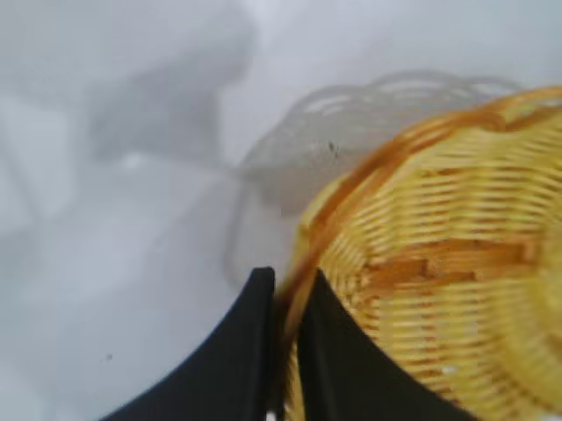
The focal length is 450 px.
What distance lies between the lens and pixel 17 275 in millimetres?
166

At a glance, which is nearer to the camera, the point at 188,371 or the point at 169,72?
the point at 188,371

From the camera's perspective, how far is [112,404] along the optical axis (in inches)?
7.46

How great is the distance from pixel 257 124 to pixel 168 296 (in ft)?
0.250

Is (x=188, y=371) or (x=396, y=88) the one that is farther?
(x=396, y=88)

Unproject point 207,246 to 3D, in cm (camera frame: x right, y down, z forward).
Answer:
(-3.0, 1.8, 17.5)

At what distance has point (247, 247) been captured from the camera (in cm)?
17.8

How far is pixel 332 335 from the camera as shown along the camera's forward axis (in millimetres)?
86

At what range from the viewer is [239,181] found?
6.64 inches

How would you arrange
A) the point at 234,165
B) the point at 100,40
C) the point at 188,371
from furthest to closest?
the point at 234,165 > the point at 100,40 > the point at 188,371

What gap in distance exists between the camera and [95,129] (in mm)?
154

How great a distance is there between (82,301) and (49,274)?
16 millimetres

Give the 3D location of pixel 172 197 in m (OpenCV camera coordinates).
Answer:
(-0.042, 0.000, 0.166)

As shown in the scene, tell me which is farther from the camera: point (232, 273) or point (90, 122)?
point (232, 273)

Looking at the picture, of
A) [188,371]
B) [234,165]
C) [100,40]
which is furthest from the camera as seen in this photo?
[234,165]

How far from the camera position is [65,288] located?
0.171 meters

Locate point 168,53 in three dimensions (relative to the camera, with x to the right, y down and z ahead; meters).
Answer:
(-0.039, -0.048, 0.150)

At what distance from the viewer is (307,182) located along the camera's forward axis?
0.172 m

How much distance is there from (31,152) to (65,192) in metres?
0.017

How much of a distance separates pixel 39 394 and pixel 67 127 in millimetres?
109

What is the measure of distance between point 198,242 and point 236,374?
10.5cm

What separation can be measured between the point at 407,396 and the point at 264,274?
0.177ft

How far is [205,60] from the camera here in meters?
0.152
